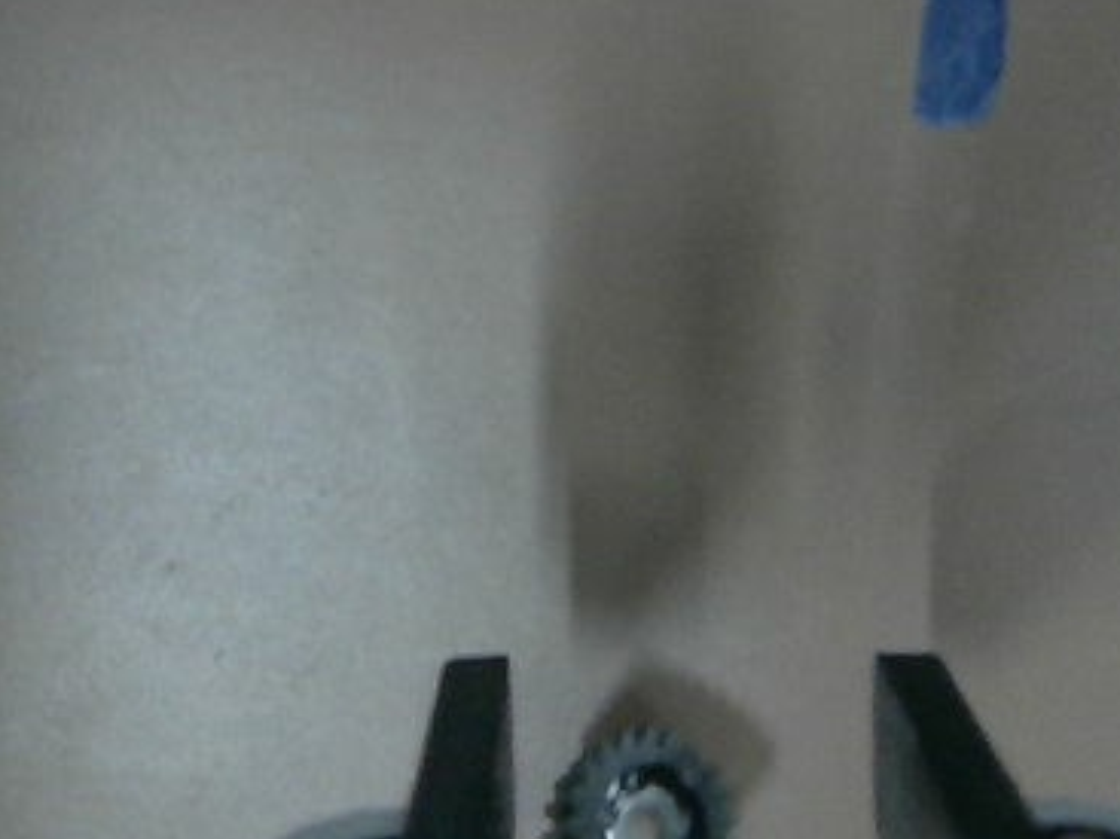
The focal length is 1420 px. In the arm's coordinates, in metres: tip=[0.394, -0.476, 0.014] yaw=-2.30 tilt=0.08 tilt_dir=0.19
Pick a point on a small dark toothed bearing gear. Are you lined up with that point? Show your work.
Small dark toothed bearing gear: pixel (636, 810)
Spot straight below the gripper: (689, 677)
Offset right in the image ≈ -0.008 m
Offset up in the image ≈ -0.017 m
Image right, in the arm's axes = (cos(yaw), sin(yaw)) = (cos(-2.30), sin(-2.30)) = (-0.666, -0.746)
Image up, in the arm's axes = (-sin(yaw), cos(yaw)) = (0.746, -0.666)
Move = offset right × image right + offset up × image up = -0.008 × (-0.666, -0.746) + (-0.017) × (0.746, -0.666) = (-0.007, 0.017) m
Target = tip + move = (0.394, -0.476) + (-0.007, 0.017) = (0.387, -0.459) m
Distance to move = √((-0.007)² + 0.017²) = 0.018 m
Lined up (within 0.02 m)? 0.018 < 0.02, so yes
